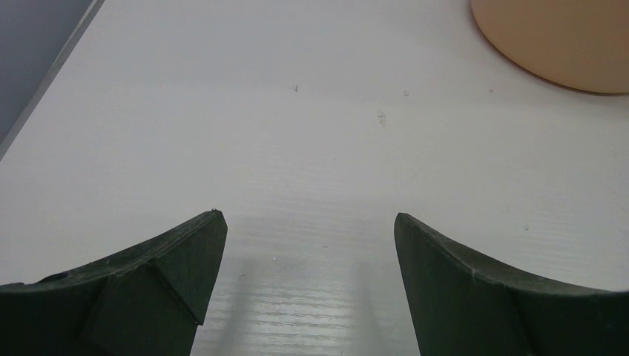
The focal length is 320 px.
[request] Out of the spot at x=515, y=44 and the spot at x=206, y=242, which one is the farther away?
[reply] The spot at x=515, y=44
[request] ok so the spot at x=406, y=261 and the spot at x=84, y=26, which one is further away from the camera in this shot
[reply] The spot at x=84, y=26
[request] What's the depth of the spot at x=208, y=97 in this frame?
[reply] About 25.5 cm
